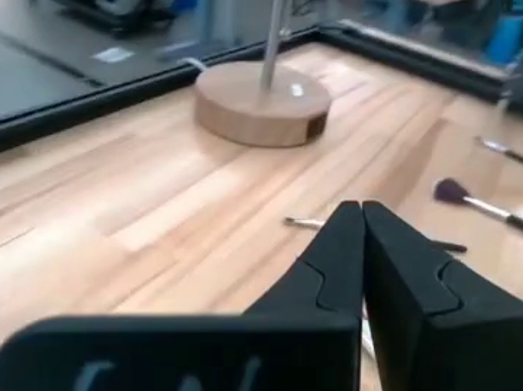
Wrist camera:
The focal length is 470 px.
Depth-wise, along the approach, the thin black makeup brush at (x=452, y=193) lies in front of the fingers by 29.1 centimetres.
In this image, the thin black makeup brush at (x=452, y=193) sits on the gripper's right.
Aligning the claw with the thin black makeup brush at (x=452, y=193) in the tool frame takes 11.0 centimetres to the right and 13.2 centimetres down.
